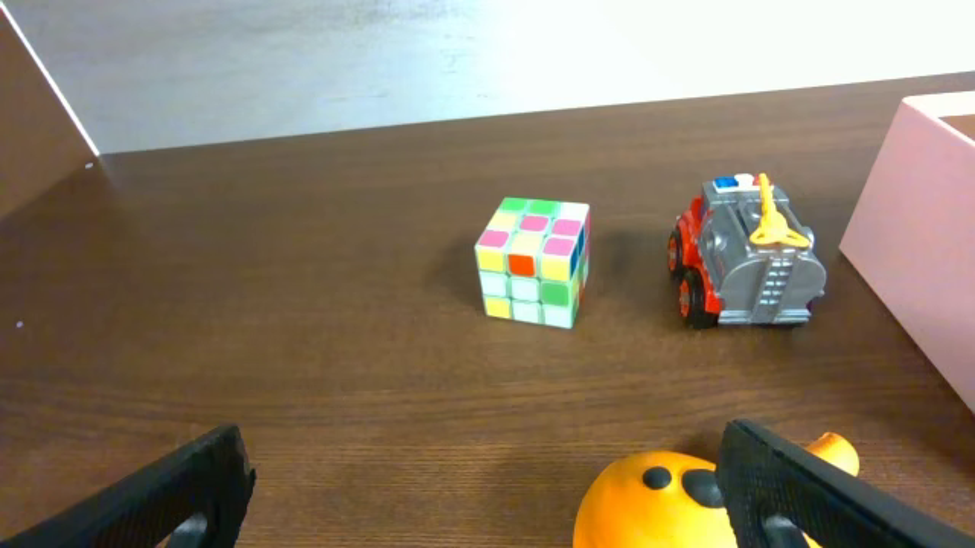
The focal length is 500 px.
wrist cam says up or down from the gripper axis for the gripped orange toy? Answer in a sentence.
In the wrist camera frame, the gripper points at the gripped orange toy by going down.
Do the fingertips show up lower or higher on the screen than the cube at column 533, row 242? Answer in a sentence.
The fingertips are lower in the image.
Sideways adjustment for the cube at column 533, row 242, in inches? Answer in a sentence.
Lining my fingers up with the cube at column 533, row 242 takes a sideways move of 1.0 inches to the right.
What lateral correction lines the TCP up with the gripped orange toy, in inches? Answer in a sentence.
Centering the tool tip on the gripped orange toy calls for a sideways translation of 2.2 inches to the right.
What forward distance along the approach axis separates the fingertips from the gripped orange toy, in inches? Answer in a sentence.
The approach depth from the fingertips to the gripped orange toy is about 1.7 inches.
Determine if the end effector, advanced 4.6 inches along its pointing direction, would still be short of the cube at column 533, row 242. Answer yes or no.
yes
